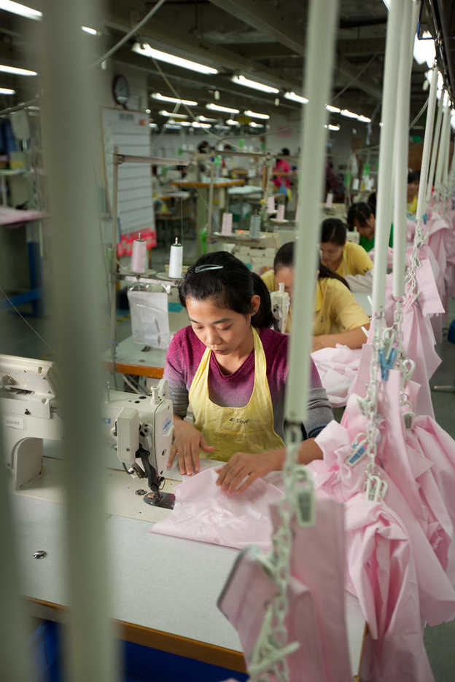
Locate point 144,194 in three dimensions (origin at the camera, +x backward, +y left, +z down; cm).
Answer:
(-815, 124, -218)

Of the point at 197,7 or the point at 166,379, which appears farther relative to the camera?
the point at 197,7

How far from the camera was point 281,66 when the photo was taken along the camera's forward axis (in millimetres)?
10688

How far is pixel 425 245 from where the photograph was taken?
121 inches

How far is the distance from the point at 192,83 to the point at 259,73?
3.36 m

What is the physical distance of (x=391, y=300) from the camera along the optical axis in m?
2.34

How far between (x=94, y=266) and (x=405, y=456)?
3.37ft

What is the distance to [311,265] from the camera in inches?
21.1

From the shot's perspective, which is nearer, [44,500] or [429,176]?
[44,500]

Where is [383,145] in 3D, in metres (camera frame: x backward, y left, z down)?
(-1.17, -0.33, -0.42)

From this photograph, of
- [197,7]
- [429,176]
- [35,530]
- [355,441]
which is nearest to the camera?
[355,441]

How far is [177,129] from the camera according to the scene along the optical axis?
18.4 m

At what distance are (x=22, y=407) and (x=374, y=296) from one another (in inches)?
41.3

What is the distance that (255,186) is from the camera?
11914mm

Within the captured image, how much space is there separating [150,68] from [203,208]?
262 cm

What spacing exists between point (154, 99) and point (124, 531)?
11.6 metres

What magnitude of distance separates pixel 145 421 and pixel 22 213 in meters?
5.86

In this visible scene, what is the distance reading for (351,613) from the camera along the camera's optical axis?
119cm

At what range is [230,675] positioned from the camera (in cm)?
116

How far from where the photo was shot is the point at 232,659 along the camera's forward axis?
1095mm

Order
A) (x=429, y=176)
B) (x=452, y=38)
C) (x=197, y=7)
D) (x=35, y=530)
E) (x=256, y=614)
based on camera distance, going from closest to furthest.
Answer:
(x=256, y=614) → (x=35, y=530) → (x=429, y=176) → (x=452, y=38) → (x=197, y=7)

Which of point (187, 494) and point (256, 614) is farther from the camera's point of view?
point (187, 494)

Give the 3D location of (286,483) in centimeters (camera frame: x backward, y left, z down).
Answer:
(-59, -6, 15)
